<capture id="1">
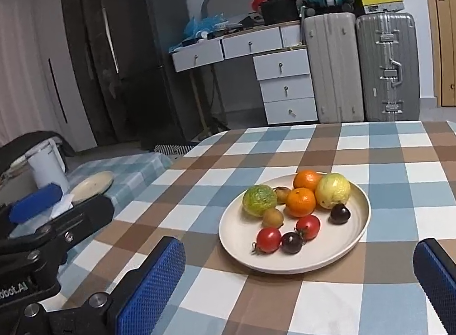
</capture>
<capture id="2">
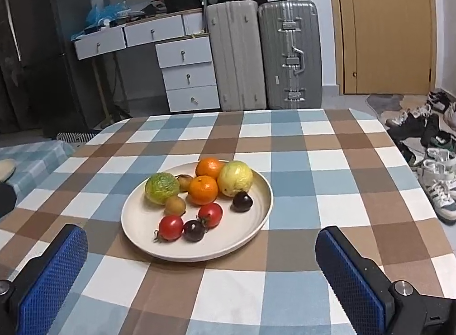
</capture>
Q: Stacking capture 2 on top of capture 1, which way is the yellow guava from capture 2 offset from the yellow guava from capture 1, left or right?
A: left
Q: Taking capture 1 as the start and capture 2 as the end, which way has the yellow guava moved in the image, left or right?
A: left
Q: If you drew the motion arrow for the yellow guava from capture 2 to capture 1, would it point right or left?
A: right
